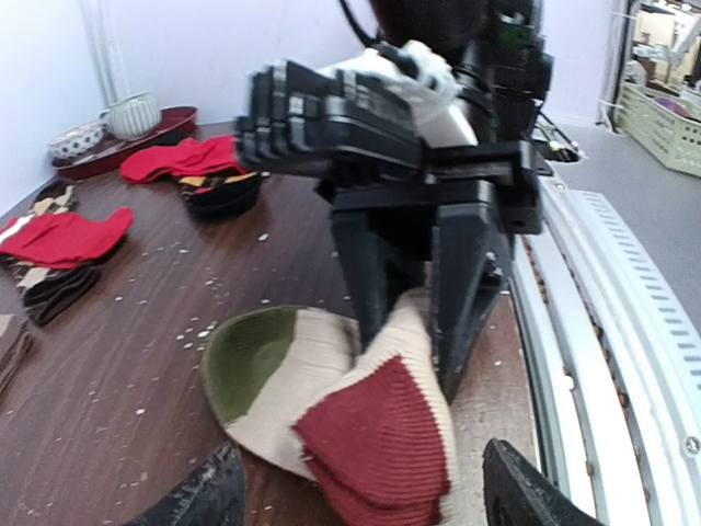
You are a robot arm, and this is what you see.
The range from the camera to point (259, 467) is 144 mm.
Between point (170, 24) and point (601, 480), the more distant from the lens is point (170, 24).
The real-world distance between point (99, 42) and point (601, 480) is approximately 1007 mm.
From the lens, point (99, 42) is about 558 mm away.
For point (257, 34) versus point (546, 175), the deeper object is point (257, 34).
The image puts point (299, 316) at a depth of 189 mm.
